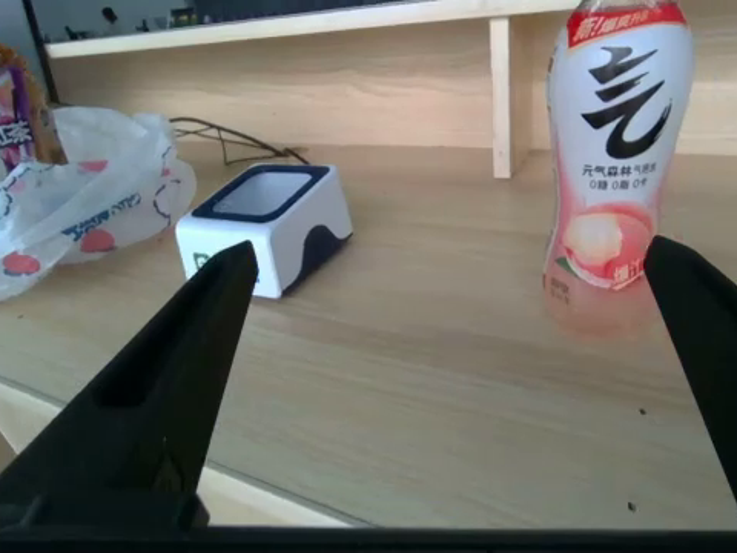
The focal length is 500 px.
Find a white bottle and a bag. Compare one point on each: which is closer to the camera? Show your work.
White bottle: pixel (622, 63), depth ≈ 21.7 cm
Bag: pixel (59, 214), depth ≈ 40.2 cm
Comparison: 21.7 < 40.2
Closer: white bottle
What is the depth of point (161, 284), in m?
0.427
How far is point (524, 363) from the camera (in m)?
0.295
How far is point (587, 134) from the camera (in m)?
0.238
